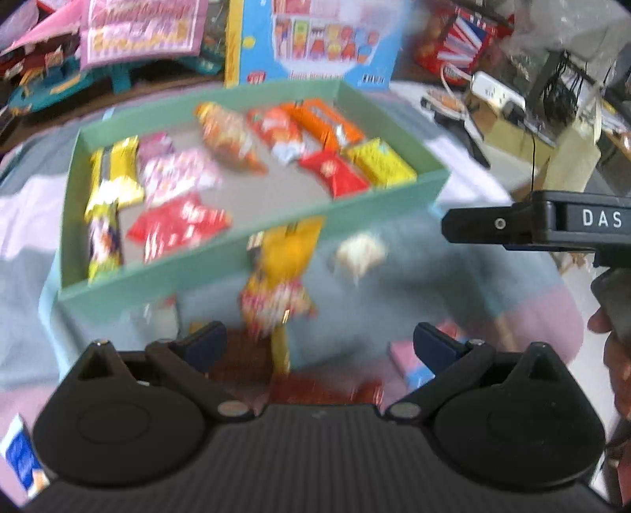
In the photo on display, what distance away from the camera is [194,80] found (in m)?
0.425

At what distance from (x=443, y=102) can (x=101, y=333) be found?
2.503 feet

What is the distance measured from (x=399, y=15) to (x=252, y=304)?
56.1cm

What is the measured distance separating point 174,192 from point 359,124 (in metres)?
0.275

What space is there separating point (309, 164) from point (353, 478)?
0.305 meters

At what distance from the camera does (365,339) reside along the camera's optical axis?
22.7cm

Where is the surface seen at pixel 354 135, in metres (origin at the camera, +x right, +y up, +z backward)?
(0.048, 0.154, -0.364)

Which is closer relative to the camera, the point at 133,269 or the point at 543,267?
the point at 133,269

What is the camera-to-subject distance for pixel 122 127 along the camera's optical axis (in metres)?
0.280

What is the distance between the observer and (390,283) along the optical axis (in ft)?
0.860

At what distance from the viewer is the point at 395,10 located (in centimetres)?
39.2

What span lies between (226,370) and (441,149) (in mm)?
425

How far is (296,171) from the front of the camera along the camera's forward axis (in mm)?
326

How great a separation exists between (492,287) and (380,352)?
15.8 centimetres

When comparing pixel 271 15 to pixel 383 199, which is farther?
pixel 271 15

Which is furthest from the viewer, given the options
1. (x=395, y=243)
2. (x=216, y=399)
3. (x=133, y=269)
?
(x=395, y=243)

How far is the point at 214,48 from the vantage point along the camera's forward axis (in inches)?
17.93

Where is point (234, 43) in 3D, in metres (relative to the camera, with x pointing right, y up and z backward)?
(-0.133, 0.332, -0.366)

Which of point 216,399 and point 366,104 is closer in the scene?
point 216,399

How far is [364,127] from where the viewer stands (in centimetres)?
39.0

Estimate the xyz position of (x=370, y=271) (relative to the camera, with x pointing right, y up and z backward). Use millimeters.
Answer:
(49, -17, -267)

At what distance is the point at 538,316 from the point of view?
0.269m

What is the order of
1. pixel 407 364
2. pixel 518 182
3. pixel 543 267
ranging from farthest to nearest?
pixel 518 182
pixel 543 267
pixel 407 364
